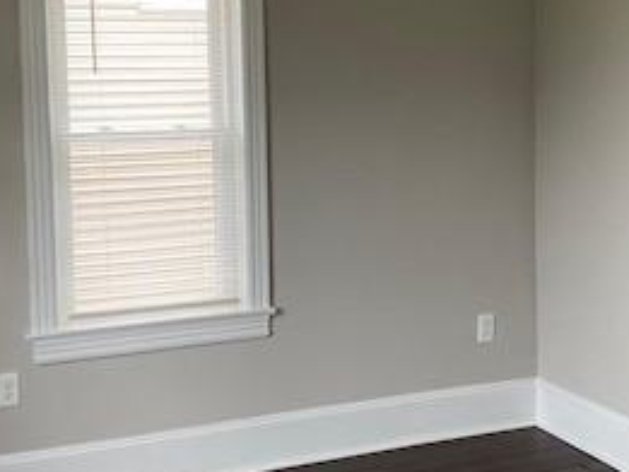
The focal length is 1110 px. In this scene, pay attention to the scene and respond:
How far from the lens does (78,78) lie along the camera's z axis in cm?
391

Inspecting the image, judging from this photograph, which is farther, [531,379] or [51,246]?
[531,379]

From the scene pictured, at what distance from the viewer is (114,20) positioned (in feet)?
12.9

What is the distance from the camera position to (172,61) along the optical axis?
4.03 m

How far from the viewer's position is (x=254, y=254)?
4.19 metres

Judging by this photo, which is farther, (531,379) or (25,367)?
(531,379)

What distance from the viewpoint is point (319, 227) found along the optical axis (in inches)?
169

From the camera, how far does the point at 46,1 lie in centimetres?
381

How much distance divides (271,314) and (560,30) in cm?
161

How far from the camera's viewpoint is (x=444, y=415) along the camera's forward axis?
4.60 metres

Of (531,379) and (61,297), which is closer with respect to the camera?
(61,297)

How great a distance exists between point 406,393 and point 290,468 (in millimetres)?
567

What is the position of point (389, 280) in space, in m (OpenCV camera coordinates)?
(0.30, 0.18, 4.44)

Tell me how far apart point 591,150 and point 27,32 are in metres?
2.14

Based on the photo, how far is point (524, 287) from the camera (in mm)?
4670

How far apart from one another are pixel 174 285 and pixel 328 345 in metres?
0.66

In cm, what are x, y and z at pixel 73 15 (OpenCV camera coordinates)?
(-84, -77, 387)

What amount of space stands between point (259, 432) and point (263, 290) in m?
0.55

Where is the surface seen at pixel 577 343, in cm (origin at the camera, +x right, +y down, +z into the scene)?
(106, 43, 449)

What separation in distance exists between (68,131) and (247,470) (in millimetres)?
1436

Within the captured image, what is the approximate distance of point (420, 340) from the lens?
4.53m
